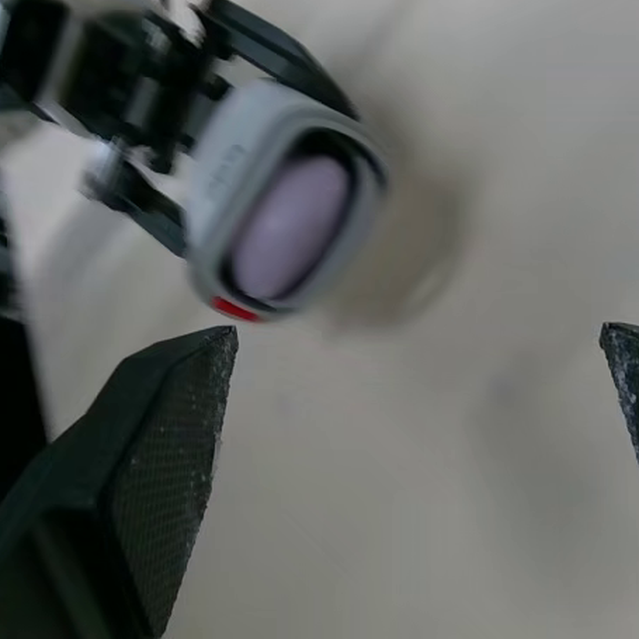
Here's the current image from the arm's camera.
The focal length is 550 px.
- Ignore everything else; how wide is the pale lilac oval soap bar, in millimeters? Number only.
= 24
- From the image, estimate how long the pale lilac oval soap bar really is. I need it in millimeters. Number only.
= 49
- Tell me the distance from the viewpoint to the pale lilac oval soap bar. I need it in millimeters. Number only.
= 164
